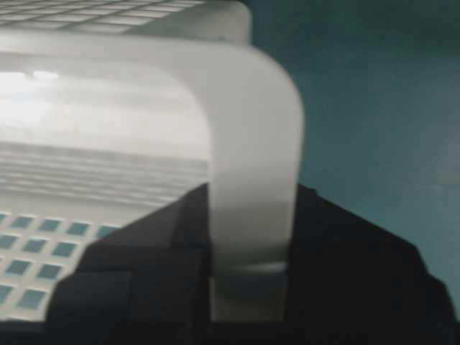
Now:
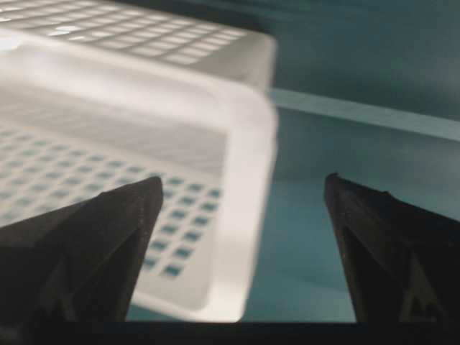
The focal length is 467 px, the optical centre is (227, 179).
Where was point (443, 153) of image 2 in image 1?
out of view
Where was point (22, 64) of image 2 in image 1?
out of view
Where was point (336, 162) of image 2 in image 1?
out of view
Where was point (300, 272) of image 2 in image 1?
out of view
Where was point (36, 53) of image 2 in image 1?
out of view
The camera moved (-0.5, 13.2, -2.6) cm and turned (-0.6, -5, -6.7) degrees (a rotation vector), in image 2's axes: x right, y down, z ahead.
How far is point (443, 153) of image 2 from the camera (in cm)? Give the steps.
In image 1: out of view, so can't triangulate
Estimated depth: about 28.6 cm
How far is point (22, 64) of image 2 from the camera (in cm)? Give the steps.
In image 1: out of view, so can't triangulate
Estimated depth: about 34.6 cm
